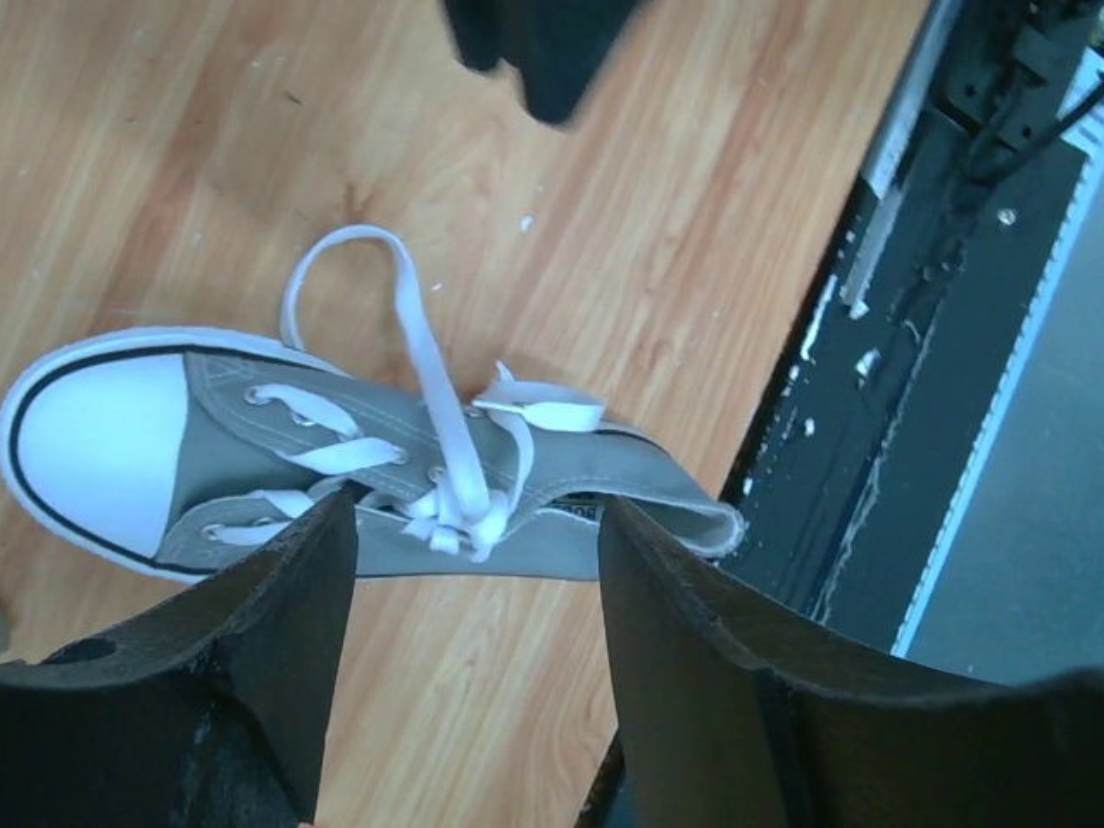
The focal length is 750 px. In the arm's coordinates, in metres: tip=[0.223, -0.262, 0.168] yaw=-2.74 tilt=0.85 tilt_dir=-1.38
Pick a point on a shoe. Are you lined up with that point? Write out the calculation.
Shoe: pixel (183, 432)
Going straight down, the gripper lands at: (407, 453)
Offset right in the image ≈ -0.071 m
Offset up in the image ≈ 0.007 m
Image right, in the arm's axes = (cos(yaw), sin(yaw)) = (cos(-2.74), sin(-2.74)) = (-0.920, -0.391)
Image up, in the arm's axes = (-sin(yaw), cos(yaw)) = (0.391, -0.920)
Move = offset right * image right + offset up * image up = -0.071 * (-0.920, -0.391) + 0.007 * (0.391, -0.920) = (0.068, 0.021) m
Target = tip + move = (0.223, -0.262) + (0.068, 0.021) = (0.291, -0.241) m
Distance to move = sqrt(0.068^2 + 0.021^2) = 0.071 m
Lined up (within 0.02 m)? 0.071 >= 0.02, so no
